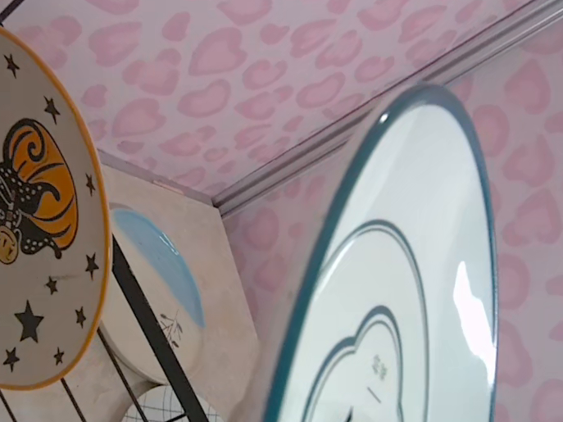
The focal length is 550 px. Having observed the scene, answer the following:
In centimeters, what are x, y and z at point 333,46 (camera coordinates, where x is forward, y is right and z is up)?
(74.4, 6.0, 19.1)

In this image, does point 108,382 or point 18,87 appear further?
point 108,382

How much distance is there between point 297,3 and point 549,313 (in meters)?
0.499

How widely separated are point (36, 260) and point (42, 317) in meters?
0.035

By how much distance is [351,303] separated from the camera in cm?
15.0

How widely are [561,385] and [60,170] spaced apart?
0.703m

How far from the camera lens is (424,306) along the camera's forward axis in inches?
7.55

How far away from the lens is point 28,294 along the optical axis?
33.6 centimetres

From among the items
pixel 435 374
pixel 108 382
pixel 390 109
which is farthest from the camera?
pixel 108 382

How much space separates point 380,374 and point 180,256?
582 mm

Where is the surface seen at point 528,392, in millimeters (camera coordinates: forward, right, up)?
(764, 326, -232)

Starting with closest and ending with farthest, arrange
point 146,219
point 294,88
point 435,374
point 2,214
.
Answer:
1. point 435,374
2. point 2,214
3. point 146,219
4. point 294,88

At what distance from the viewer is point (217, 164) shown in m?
0.881

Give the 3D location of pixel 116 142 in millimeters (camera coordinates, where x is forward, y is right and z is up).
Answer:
(727, -224, 82)

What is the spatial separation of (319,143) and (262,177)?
4.20 inches

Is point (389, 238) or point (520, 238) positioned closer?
point (389, 238)

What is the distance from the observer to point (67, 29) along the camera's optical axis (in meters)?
0.543

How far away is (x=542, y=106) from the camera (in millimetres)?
824

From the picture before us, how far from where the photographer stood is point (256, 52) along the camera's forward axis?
0.691 meters

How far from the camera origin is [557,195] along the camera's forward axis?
79.6 cm

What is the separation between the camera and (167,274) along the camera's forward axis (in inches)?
26.94

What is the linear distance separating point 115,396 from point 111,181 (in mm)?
270

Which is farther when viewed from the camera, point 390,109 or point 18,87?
point 18,87
